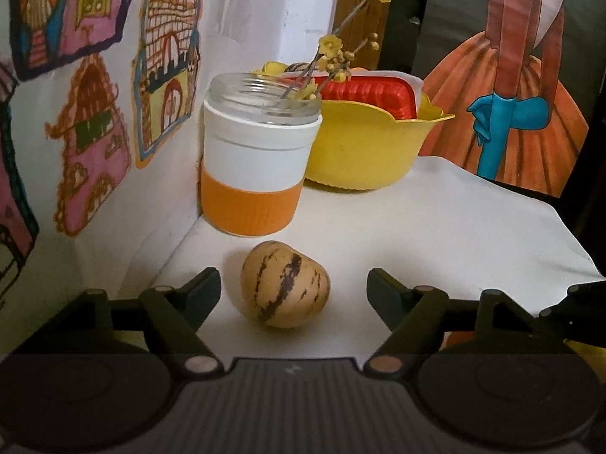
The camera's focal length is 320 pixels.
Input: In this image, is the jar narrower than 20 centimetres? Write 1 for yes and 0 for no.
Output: 1
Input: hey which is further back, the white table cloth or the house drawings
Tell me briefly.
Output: Probably the white table cloth.
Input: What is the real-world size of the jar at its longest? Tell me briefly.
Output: 12.1 centimetres or so.
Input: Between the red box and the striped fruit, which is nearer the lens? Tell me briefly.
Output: That's the striped fruit.
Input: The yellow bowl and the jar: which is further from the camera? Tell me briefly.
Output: That's the yellow bowl.
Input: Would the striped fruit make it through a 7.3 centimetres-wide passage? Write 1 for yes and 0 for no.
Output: 1
